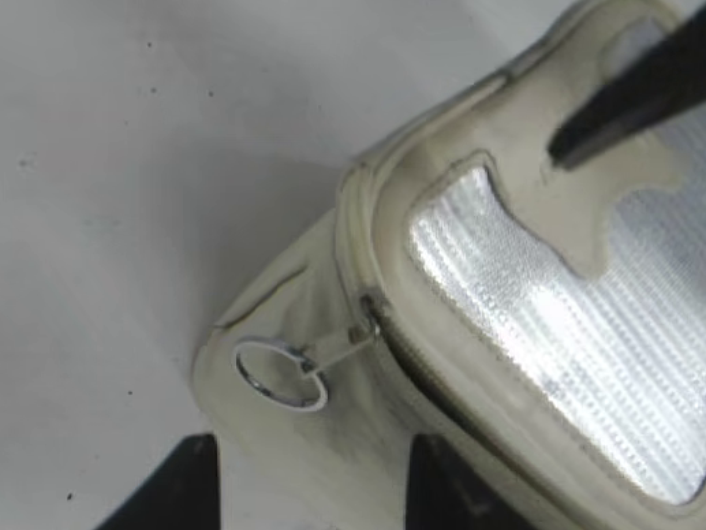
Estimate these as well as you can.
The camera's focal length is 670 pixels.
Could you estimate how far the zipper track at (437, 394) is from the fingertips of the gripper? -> 51 mm
